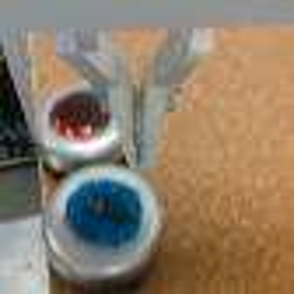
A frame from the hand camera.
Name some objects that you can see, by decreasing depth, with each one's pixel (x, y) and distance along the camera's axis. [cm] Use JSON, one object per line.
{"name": "silver tin with red top", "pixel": [71, 127], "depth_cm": 23.8}
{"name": "silver tin with blue top", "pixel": [103, 222], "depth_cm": 19.7}

